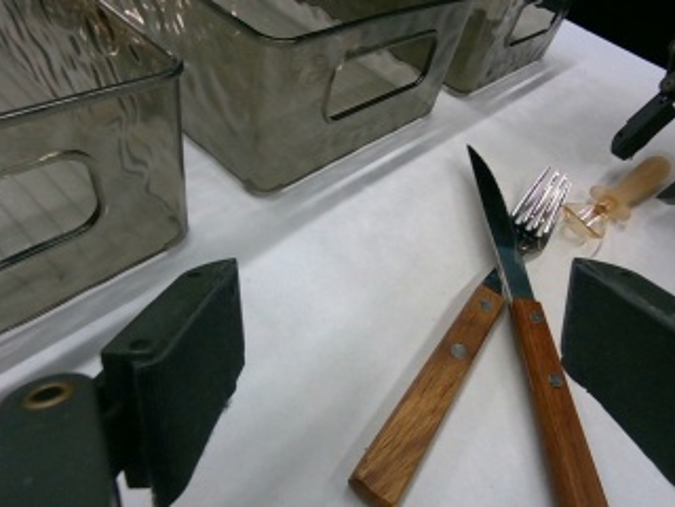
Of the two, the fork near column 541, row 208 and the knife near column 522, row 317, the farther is the fork.
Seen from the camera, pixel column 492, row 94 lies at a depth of 13.3 in.
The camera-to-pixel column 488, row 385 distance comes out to 6.9 in.
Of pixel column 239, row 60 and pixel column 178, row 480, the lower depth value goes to pixel column 178, row 480.
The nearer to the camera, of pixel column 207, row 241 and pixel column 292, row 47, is pixel column 292, row 47.
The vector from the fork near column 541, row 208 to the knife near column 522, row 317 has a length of 3.8 in.
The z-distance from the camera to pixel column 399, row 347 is 7.1 in.
